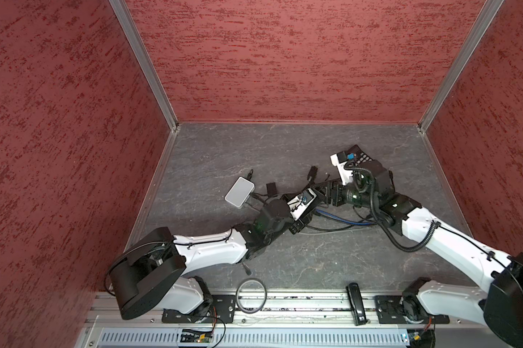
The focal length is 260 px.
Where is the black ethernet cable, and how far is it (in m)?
(254, 194), 0.980 m
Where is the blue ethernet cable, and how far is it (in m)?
(326, 214), 0.947 m
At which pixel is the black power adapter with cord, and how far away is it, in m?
(271, 187), 1.007 m
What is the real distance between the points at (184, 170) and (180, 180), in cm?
5.0
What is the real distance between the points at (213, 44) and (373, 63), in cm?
61.4
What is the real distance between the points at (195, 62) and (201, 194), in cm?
51.3
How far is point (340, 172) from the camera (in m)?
0.718
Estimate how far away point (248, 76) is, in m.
1.069
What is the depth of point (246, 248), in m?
0.597
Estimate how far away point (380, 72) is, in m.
1.056
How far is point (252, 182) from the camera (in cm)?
100.5
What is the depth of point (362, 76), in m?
1.069
